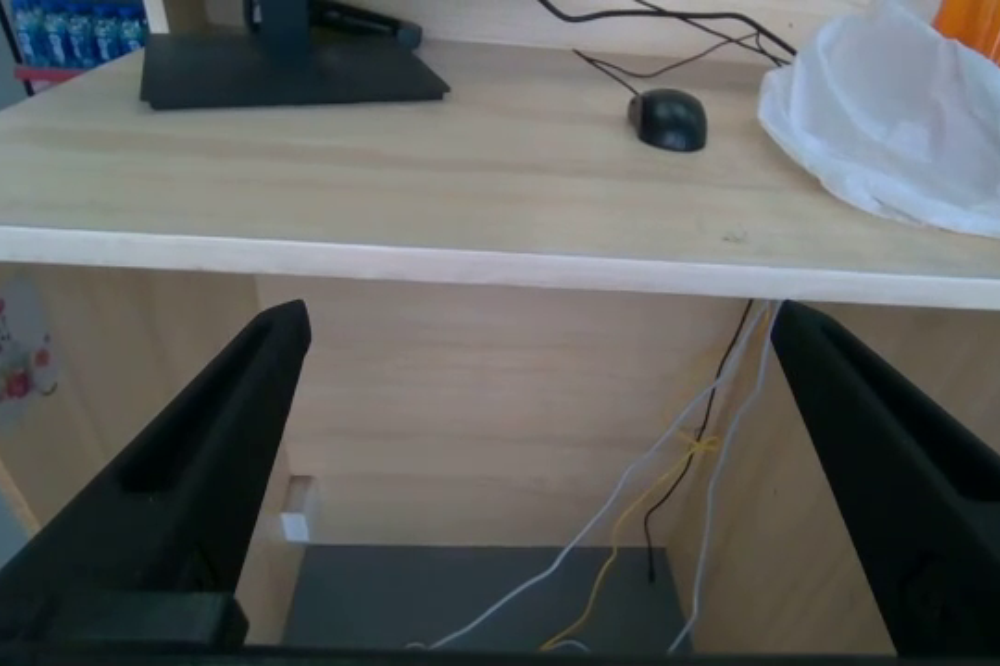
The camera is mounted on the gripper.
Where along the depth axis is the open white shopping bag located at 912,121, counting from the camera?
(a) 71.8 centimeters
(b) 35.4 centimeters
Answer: (b)
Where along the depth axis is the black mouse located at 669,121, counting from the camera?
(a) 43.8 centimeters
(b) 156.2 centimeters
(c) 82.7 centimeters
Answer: (a)
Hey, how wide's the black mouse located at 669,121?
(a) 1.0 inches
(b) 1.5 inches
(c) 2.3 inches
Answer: (c)
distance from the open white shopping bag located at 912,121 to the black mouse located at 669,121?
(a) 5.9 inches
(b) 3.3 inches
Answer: (a)
